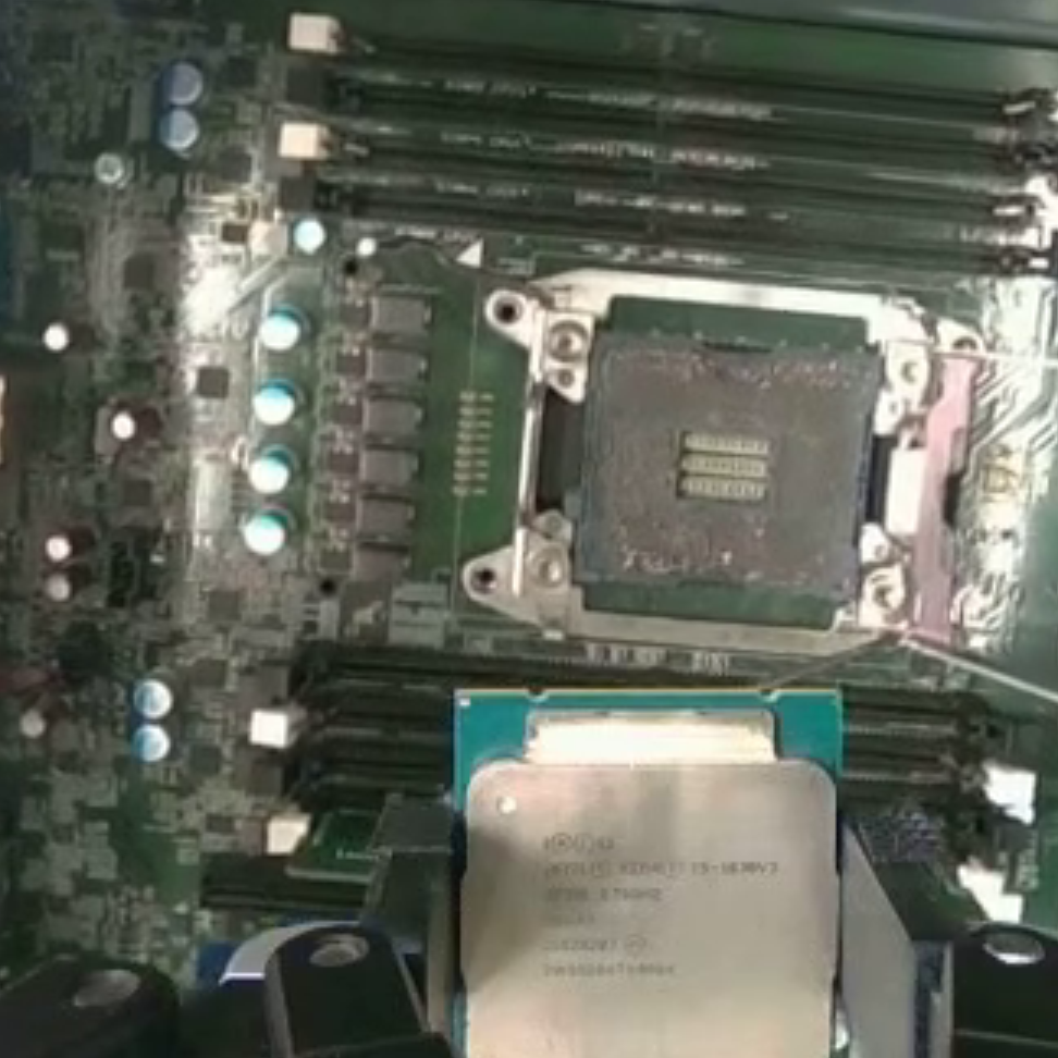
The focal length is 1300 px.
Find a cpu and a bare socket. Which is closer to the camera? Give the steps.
Cpu: pixel (651, 893), depth ≈ 14.5 cm
Bare socket: pixel (720, 455), depth ≈ 26.9 cm
Depths: 14.5 < 26.9
Closer to the camera: cpu
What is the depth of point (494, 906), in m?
0.14
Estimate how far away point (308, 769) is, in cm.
26.5
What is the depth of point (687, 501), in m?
0.27
